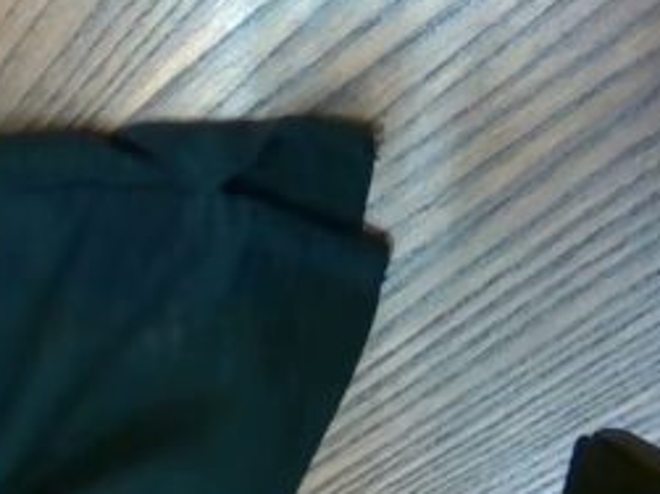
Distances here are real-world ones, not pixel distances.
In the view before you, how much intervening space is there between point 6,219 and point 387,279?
0.103 m

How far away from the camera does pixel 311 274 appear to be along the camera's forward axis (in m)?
0.210

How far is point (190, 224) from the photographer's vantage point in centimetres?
21.3

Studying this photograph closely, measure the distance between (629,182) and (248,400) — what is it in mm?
103

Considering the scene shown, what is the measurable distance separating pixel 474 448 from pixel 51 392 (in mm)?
109

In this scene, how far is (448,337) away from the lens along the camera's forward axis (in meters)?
0.213

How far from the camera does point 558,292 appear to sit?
203 millimetres

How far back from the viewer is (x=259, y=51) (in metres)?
0.196

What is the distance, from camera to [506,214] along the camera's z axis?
199 millimetres

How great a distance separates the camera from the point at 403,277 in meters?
0.210

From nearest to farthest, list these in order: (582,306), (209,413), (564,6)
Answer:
1. (564,6)
2. (582,306)
3. (209,413)

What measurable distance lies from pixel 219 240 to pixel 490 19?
0.268 feet

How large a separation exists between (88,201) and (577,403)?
4.99 inches

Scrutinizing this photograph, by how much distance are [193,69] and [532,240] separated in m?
0.086

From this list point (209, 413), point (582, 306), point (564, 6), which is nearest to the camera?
point (564, 6)

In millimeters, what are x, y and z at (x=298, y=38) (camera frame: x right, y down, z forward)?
(-7, -48, 193)

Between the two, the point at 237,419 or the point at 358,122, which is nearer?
the point at 358,122

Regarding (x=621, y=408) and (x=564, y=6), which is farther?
(x=621, y=408)

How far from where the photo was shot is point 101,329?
0.223 meters

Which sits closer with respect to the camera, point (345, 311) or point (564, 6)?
point (564, 6)

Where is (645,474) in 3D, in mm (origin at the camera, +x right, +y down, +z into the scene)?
(29, 21, 90)

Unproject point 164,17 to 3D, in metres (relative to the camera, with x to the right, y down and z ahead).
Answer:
(-0.039, -0.055, 0.198)

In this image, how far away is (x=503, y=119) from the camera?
0.192 meters
